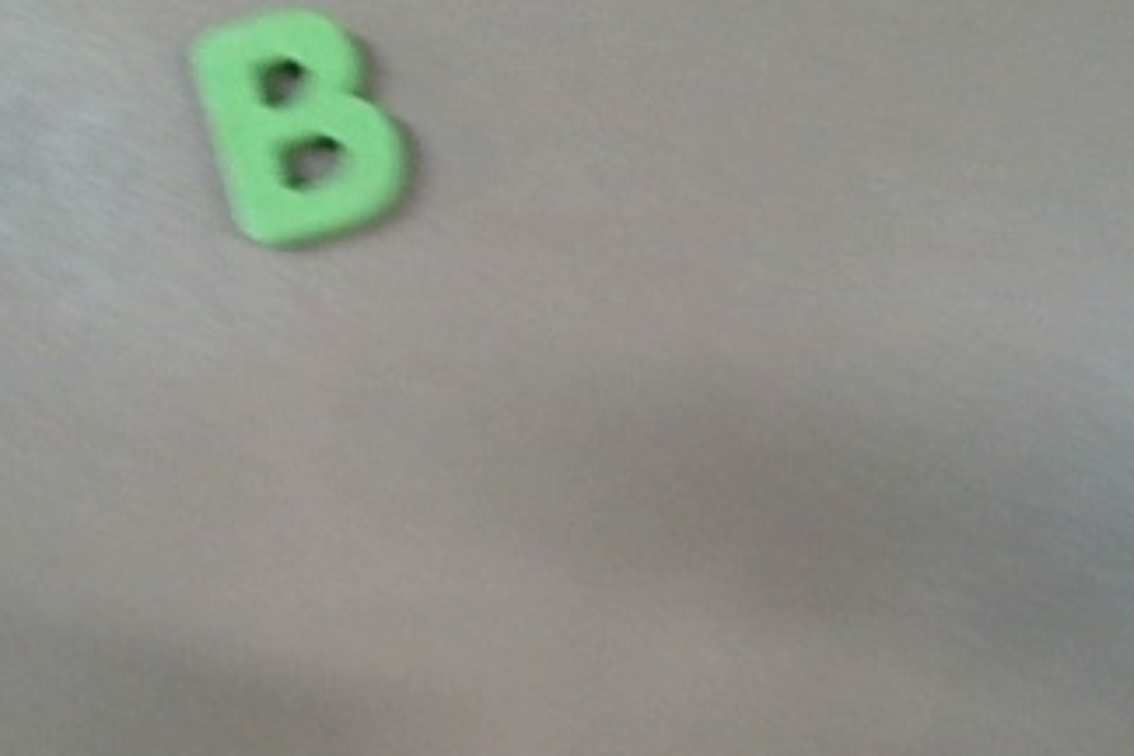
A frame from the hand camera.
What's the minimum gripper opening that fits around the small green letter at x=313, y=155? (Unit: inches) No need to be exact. approximately 1 inch
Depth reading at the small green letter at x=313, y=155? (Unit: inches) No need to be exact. approximately 8 inches
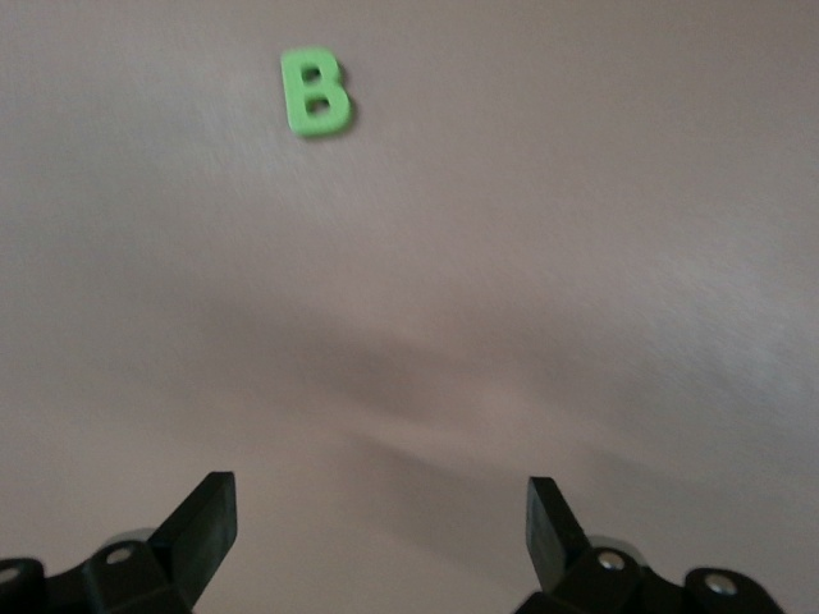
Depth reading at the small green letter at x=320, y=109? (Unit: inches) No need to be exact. approximately 8 inches
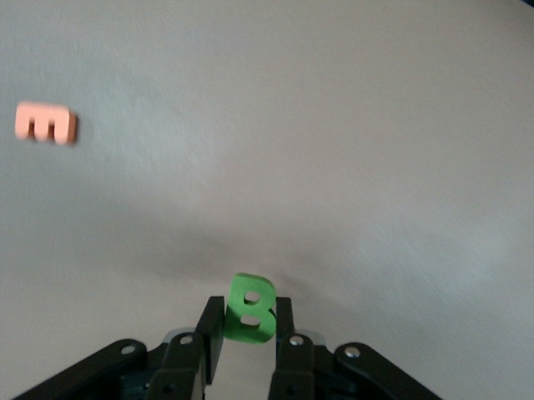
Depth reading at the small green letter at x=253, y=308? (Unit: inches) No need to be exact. approximately 6 inches
